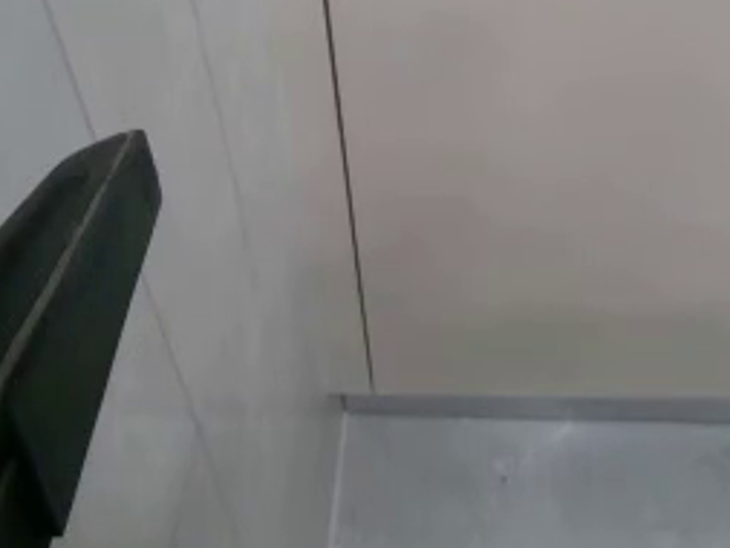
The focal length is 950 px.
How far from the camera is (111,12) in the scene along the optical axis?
265 millimetres

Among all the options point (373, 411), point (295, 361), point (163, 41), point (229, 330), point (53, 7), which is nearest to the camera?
point (53, 7)

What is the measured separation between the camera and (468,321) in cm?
63.3

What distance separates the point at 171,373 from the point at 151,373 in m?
0.02

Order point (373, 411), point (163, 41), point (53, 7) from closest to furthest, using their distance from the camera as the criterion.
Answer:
point (53, 7) → point (163, 41) → point (373, 411)

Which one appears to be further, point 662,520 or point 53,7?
point 662,520

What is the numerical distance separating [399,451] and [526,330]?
20.0 centimetres

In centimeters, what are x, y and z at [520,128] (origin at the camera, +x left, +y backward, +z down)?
(-8.4, -49.9, -7.8)

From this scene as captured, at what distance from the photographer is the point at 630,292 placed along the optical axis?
60.2 centimetres

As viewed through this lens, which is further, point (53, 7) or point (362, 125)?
point (362, 125)

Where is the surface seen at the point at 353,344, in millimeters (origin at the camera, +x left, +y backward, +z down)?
(7, -664, 48)

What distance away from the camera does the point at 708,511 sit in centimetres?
73.4

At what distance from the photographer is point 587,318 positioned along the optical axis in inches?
24.66

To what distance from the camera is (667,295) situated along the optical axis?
1.978ft

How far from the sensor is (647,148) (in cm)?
50.6

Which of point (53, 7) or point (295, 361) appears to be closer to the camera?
point (53, 7)

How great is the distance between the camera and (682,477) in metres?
0.76

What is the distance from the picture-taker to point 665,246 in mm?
565

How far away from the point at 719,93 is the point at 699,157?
4.5 cm

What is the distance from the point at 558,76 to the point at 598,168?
72 mm

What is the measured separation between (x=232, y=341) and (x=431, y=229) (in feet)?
0.60

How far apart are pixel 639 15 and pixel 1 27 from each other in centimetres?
32.3

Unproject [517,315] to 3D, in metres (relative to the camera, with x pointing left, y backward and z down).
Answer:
(-0.102, -0.627, 0.027)
